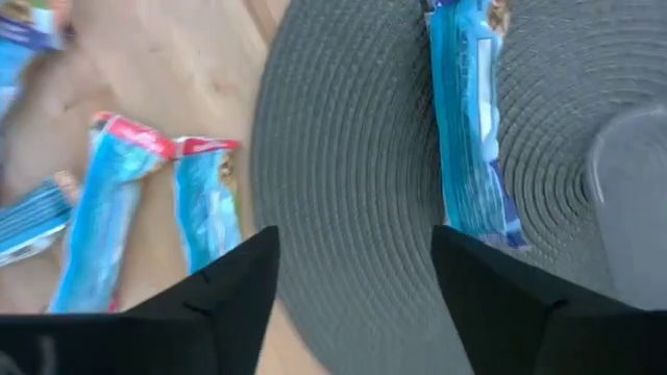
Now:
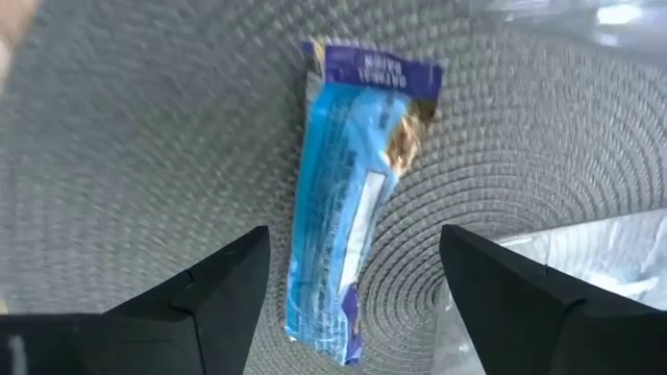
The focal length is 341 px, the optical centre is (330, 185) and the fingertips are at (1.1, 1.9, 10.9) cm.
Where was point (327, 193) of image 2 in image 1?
[454, 66]
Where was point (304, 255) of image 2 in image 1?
[448, 127]
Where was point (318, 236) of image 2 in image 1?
[455, 106]
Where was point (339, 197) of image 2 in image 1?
[463, 66]
